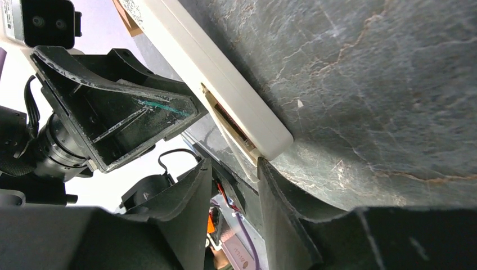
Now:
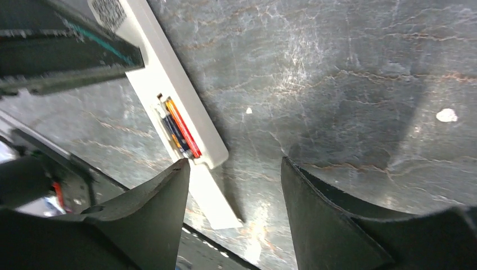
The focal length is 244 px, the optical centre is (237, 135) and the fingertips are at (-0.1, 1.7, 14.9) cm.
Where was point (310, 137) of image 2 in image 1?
[385, 129]
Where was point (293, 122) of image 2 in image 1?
[352, 109]
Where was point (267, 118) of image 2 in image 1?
[320, 109]
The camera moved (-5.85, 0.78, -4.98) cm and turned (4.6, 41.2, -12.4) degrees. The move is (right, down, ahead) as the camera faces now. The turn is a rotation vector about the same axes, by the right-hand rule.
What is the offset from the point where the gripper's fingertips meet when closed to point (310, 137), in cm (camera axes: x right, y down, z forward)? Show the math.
Match in image 1: (385, 129)
Lens distortion: small
Corrected for the turn = (385, 129) rotated by (-4.6, -41.2, 12.4) degrees = (192, 159)
Parallax in x = 192 - 310 = -118 px
Pixels from centre = 192 - 237 = -45 px
Depth = (focal length × move right - pixels from centre × move ahead) / parallax = (244 × (-5.85) - (-45) × (-4.98)) / (-118) = (-1427.4 - 224.1) / (-118) = -1651.5 / (-118) = 14.0 cm
Right of the camera = (x - centre x) × depth / focal length = (310 - 237) × 14.0 / 244 = 4.2 cm
Down from the camera = (y - centre y) × depth / focal length = (137 - 135) × 14.0 / 244 = 0.1 cm
Offset = (right, down, depth) - fingertips = (4.2, 0.1, 14.0) - (-0.1, 1.7, 14.9) = (4.3, -1.6, -0.9) cm
Between the fingers? maybe
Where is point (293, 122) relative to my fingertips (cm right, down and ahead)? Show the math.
Match in image 1: (352, 109)
Lens distortion: small
Corrected for the turn = (352, 109) rotated by (-4.6, -41.2, 12.4) degrees = (169, 135)
Parallax in x = 169 - 293 = -124 px
Pixels from centre = 169 - 237 = -68 px
Depth = (focal length × move right - pixels from centre × move ahead) / parallax = (244 × (-5.85) - (-68) × (-4.98)) / (-124) = (-1427.4 - 338.64) / (-124) = -1766.04 / (-124) = 14.2 cm
Right of the camera = (x - centre x) × depth / focal length = (293 - 237) × 14.2 / 244 = 3.3 cm
Down from the camera = (y - centre y) × depth / focal length = (122 - 135) × 14.2 / 244 = -0.8 cm
Offset = (right, down, depth) - fingertips = (3.3, -0.8, 14.2) - (-0.1, 1.7, 14.9) = (3.4, -2.5, -0.7) cm
Between the fingers? no
